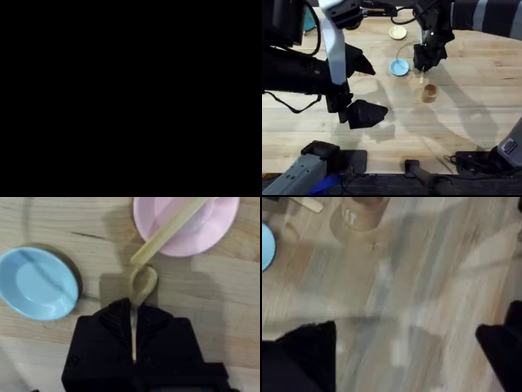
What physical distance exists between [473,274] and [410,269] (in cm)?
8.6

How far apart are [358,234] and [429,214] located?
0.102 metres

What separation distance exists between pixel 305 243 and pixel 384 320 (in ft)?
0.479

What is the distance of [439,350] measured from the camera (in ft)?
1.368

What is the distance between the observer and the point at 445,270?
438 millimetres

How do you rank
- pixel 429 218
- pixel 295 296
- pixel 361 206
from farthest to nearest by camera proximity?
1. pixel 429 218
2. pixel 295 296
3. pixel 361 206

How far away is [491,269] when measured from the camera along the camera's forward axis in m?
0.452

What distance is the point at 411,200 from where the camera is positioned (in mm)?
445

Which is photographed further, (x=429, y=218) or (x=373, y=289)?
(x=429, y=218)

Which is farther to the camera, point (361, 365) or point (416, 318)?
point (416, 318)

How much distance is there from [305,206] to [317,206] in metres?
0.015

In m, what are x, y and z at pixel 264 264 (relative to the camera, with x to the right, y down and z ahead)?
(-0.163, -0.040, 0.378)

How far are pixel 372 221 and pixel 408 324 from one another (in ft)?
0.464

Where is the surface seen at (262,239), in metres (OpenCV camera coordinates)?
(-0.168, -0.072, 0.386)

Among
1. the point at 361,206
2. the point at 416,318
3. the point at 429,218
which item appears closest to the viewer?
the point at 361,206

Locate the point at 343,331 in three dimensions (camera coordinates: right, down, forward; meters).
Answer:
(-0.062, 0.047, 0.394)

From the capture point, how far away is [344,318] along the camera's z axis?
1.302 feet

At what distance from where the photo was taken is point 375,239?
425mm

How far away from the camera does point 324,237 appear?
410 mm

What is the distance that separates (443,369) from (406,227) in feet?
0.637

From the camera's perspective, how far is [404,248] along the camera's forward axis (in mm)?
431

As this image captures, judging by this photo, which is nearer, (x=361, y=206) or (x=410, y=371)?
(x=361, y=206)

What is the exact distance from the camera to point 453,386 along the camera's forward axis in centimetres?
41.3
